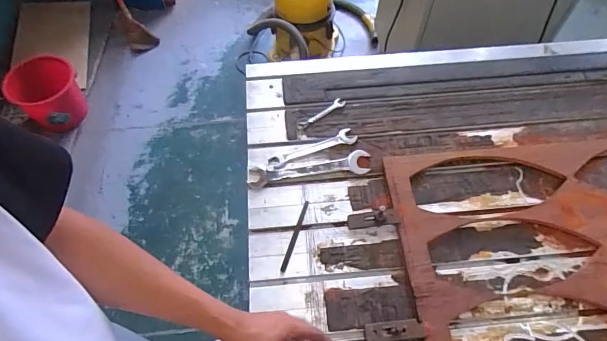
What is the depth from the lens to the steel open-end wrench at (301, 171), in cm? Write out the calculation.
Edges: (247, 174), (370, 157)
True span across the line of sight: about 25.7 cm
Apparent span = sqrt((370 - 247)^2 + (174 - 157)^2) = 124 px
Focal length: about 390 px
Depth = focal length * true span / apparent span = 390 * 25.7 / 124 = 80.8 cm
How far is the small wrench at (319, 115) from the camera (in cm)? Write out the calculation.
Edges: (298, 126), (344, 100)
True span across the line of sight: about 11.9 cm
Apparent span = sqrt((344 - 298)^2 + (126 - 100)^2) = 53 px
Depth = focal length * true span / apparent span = 390 * 11.9 / 53 = 87.6 cm
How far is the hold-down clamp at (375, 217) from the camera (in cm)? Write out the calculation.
Edges: (347, 221), (394, 213)
True span across the line of sight: about 9.1 cm
Apparent span = sqrt((394 - 347)^2 + (221 - 213)^2) = 48 px
Depth = focal length * true span / apparent span = 390 * 9.1 / 48 = 73.9 cm
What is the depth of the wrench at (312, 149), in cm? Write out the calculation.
Edges: (266, 166), (357, 135)
True span across the line of sight: about 20.5 cm
Apparent span = sqrt((357 - 266)^2 + (166 - 135)^2) = 96 px
Depth = focal length * true span / apparent span = 390 * 20.5 / 96 = 83.3 cm
